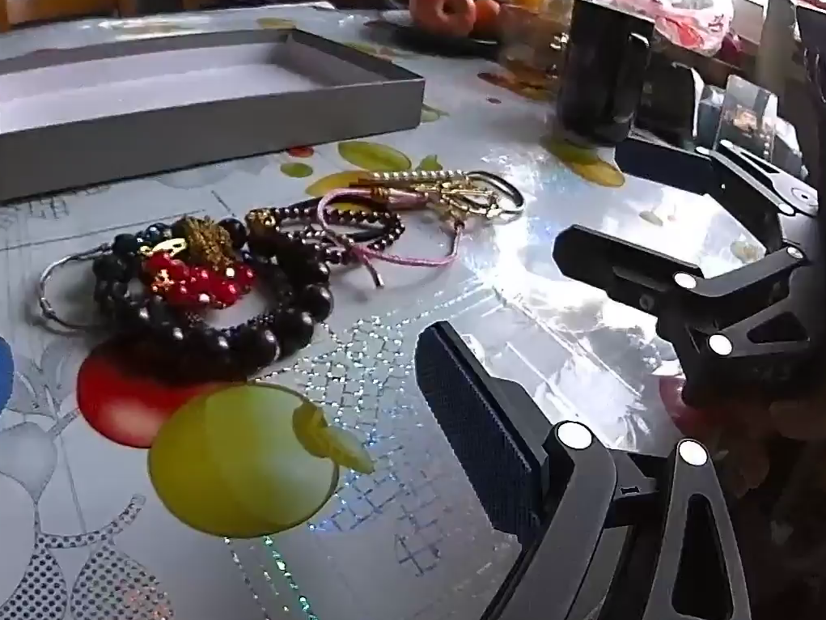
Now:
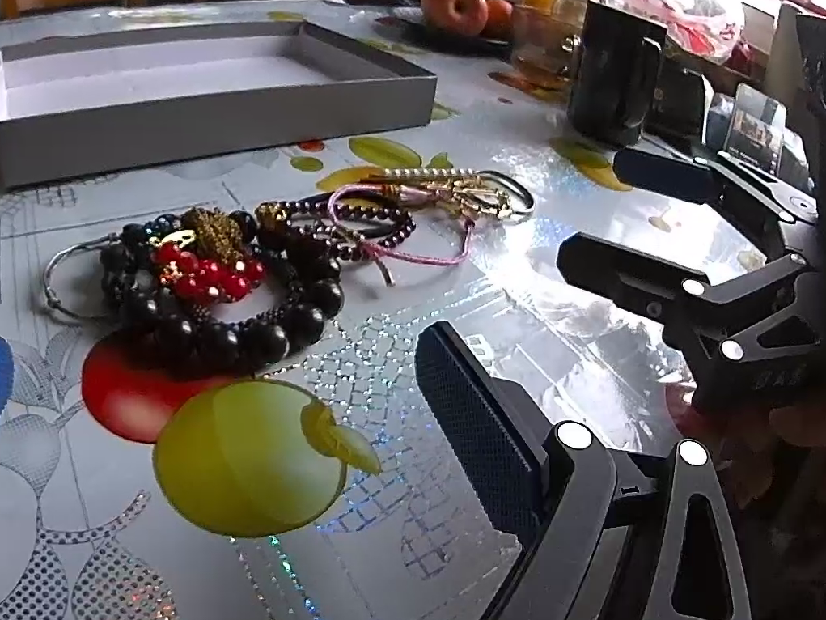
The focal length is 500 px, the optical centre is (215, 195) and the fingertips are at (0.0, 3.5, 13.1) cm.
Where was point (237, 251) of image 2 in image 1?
[227, 258]
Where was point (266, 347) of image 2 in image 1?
[257, 351]
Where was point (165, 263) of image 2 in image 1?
[156, 271]
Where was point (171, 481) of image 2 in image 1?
[165, 486]
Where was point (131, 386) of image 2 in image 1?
[125, 393]
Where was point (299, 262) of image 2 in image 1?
[289, 267]
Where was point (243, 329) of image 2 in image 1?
[233, 334]
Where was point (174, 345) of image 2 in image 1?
[166, 351]
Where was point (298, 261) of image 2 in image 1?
[288, 265]
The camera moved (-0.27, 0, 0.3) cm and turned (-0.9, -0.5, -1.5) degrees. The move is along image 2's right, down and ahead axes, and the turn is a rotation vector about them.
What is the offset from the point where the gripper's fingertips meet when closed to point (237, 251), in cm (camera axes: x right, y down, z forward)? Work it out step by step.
In image 1: (227, 258)
Lens distortion: small
With the camera's turn undone = (227, 258) rotated by (0.9, 0.5, 1.5) degrees = (230, 250)
Disparity in x = 230 - 237 = -7 px, too small to triangulate
Depth ≈ 19.2 cm
Right of the camera = (x - centre x) · depth / focal length = (237 - 215) · 19.2 / 500 = 0.8 cm
Down from the camera = (y - centre y) · depth / focal length = (251 - 195) · 19.2 / 500 = 2.2 cm
From the fingertips = (right, down, depth) - fingertips = (0.8, 2.2, 19.2) - (0.0, 3.5, 13.1) = (0.8, -1.3, 6.1) cm
Is that point where the fingertips would close? no
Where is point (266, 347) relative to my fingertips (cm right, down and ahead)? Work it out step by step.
In image 1: (257, 351)
Lens distortion: small
With the camera's turn undone = (257, 351) rotated by (0.9, 0.5, 1.5) degrees = (257, 344)
Disparity in x = 257 - 266 = -9 px, too small to triangulate
Depth ≈ 15.1 cm
Right of the camera ≈ 1.6 cm
Down from the camera ≈ 4.8 cm
From the fingertips = (right, down, depth) - fingertips = (1.6, 4.8, 15.1) - (0.0, 3.5, 13.1) = (1.6, 1.3, 2.0) cm
Is that point where the fingertips would close? no
